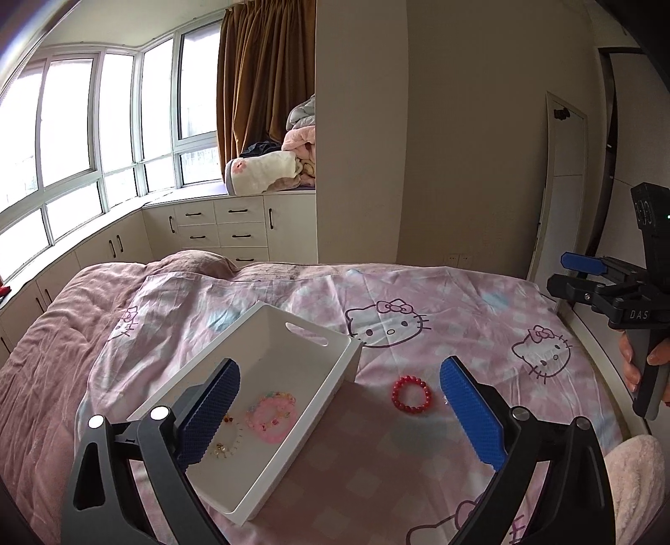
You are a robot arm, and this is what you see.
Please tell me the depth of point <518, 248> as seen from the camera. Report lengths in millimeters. 1201
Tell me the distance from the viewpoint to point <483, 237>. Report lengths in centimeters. 120.4
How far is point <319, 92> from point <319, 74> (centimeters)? 8.7
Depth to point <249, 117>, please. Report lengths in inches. 57.9
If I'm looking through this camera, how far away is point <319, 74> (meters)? 0.780
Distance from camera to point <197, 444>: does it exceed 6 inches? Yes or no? No
